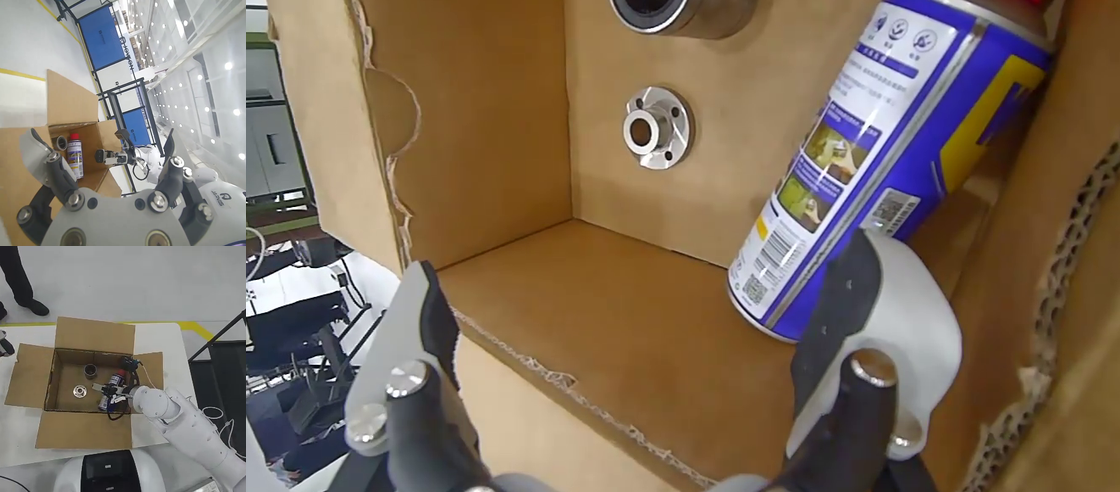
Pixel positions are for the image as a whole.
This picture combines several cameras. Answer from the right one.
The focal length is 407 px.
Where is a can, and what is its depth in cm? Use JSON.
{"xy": [907, 123], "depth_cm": 14.3}
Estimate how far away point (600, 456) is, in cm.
17.4
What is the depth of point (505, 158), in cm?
28.0
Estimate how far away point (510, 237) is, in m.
0.310
